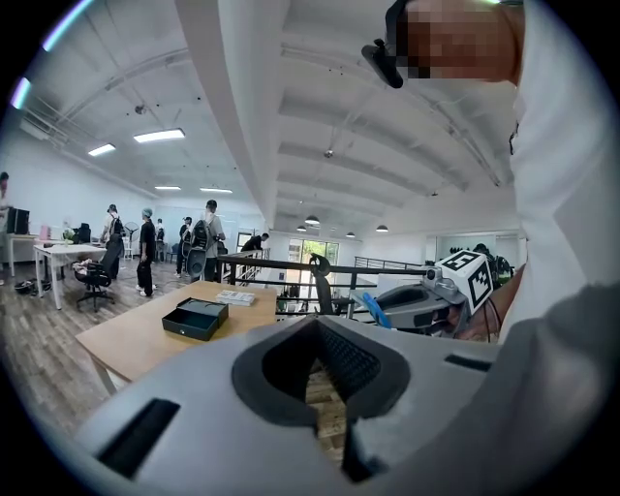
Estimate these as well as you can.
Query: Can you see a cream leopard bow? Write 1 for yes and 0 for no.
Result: 0
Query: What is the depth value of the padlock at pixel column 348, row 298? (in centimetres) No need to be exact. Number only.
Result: No padlock in view.
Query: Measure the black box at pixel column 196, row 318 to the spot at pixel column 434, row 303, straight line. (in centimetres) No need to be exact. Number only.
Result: 88
